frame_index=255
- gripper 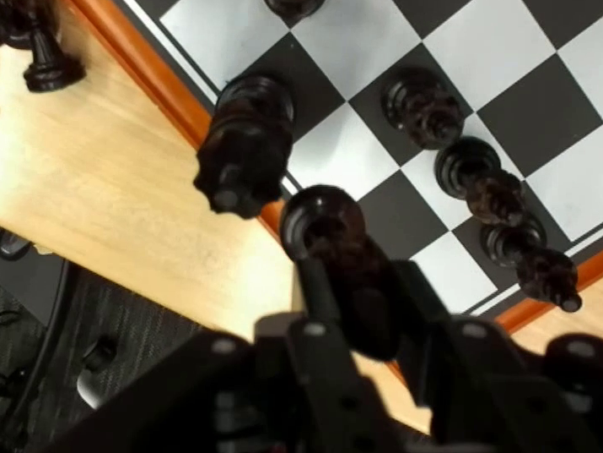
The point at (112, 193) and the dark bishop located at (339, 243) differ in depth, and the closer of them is the dark bishop located at (339, 243).
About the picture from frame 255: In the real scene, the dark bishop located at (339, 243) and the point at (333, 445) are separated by 10.4 centimetres, point to point.
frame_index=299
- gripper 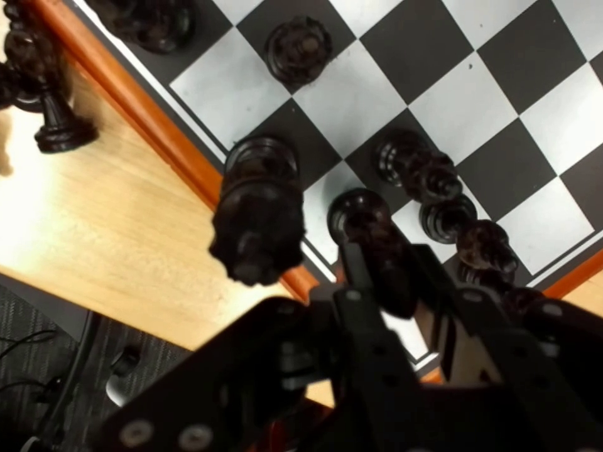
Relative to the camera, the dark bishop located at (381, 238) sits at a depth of 17.9 centimetres.
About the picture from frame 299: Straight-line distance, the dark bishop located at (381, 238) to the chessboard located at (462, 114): 8.9 centimetres.
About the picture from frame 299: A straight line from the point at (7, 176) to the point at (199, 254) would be 10.6 centimetres long.
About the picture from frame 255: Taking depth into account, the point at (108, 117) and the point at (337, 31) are 11.8 centimetres apart.
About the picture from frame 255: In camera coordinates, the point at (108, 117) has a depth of 29.8 centimetres.
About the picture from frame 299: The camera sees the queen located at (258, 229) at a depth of 12.0 centimetres.
